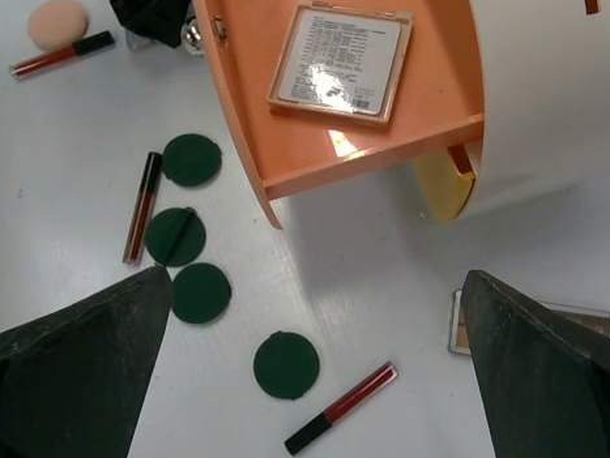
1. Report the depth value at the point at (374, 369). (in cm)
41.4
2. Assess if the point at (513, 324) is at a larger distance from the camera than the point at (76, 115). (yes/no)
No.
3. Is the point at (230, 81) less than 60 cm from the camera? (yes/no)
Yes.
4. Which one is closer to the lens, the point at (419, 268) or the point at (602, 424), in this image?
point at (602, 424)
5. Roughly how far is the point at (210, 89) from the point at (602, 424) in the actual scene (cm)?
47.7
